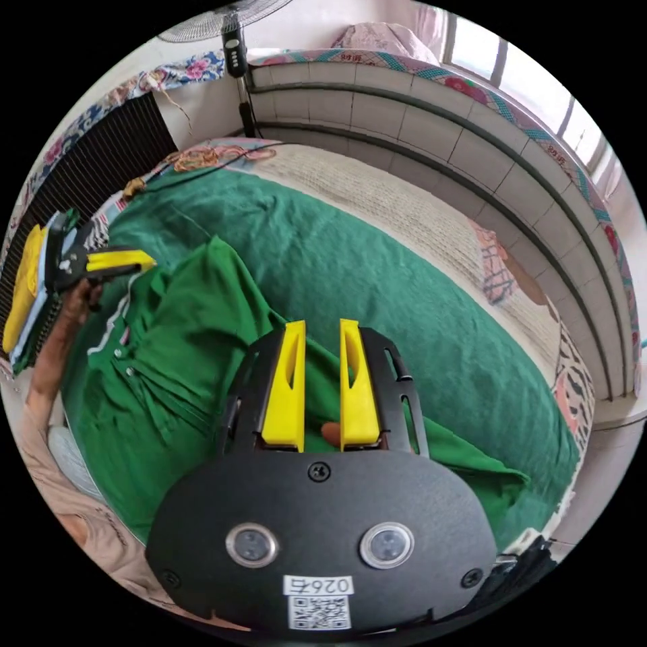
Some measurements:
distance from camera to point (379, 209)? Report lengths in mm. 391 millimeters
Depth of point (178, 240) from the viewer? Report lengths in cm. 35.9 centimeters
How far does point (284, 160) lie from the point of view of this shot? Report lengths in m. 0.454 meters
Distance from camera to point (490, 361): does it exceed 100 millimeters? yep
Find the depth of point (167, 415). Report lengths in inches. 8.4 inches
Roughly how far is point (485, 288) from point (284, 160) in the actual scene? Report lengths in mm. 679 millimeters
